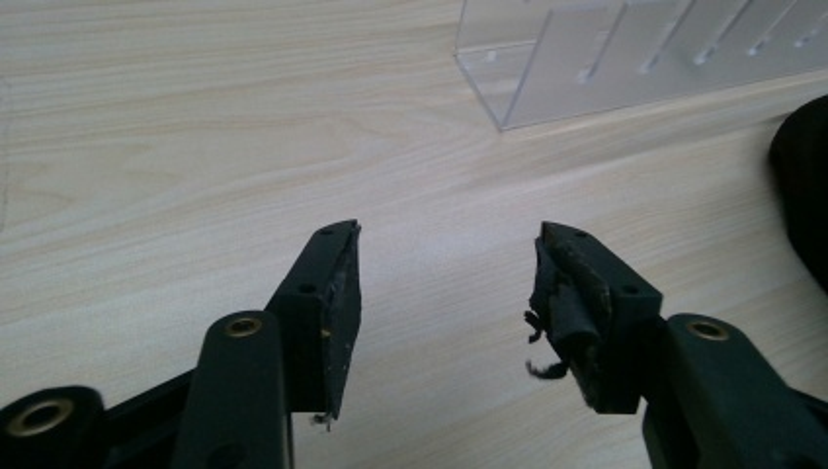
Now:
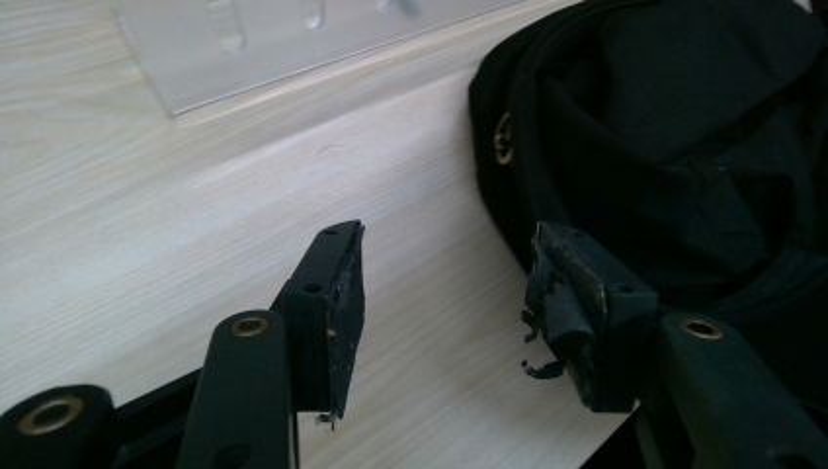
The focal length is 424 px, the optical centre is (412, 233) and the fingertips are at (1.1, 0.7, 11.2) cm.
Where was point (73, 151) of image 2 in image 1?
[427, 146]
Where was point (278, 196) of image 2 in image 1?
[597, 212]
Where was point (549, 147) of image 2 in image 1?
out of view
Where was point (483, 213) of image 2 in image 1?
[798, 265]
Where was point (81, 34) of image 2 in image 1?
[428, 59]
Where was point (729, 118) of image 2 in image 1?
out of view
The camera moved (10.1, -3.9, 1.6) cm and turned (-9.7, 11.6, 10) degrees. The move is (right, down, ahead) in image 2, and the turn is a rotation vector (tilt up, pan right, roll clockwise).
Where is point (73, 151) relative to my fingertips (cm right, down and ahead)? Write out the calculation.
In image 1: (427, 146)
Lens distortion: small
Corrected for the turn = (427, 146) rotated by (9.7, -11.6, -10) degrees = (316, 72)
Parallax in x = 316 - 73 = 243 px
Pixels from centre = 316 - 412 = -96 px
Depth = (focal length * move right - pixels from centre * move ahead) / parallax = (424 * 10.1 - (-96) * 1.6) / 243 = (4282.4 - (-153.6)) / 243 = 4436 / 243 = 18.3 cm
Right of the camera ~ -14.8 cm
Down from the camera ~ -3.6 cm
Offset = (right, down, depth) - fingertips = (-14.8, -3.6, 18.3) - (1.1, 0.7, 11.2) = (-15.9, -4.3, 7.1) cm
Would the fingertips close on that exact spot? no
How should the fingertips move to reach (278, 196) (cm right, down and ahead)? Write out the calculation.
In image 1: (597, 212)
Lens distortion: small
Corrected for the turn = (597, 212) rotated by (9.7, -11.6, -10) degrees = (494, 119)
Parallax in x = 494 - 278 = 216 px
Pixels from centre = 494 - 412 = 82 px
Depth = (focal length * move right - pixels from centre * move ahead) / parallax = (424 * 10.1 - 82 * 1.6) / 216 = (4282.4 - 131.2) / 216 = 4151.2 / 216 = 19.2 cm
Right of the camera = (x - centre x) * depth / focal length = (278 - 412) * 19.2 / 424 = -6.1 cm
Down from the camera = (y - centre y) * depth / focal length = (196 - 233) * 19.2 / 424 = -1.7 cm
Offset = (right, down, depth) - fingertips = (-6.1, -1.7, 19.2) - (1.1, 0.7, 11.2) = (-7.2, -2.4, 8.0) cm
Would the fingertips close on that exact spot? no
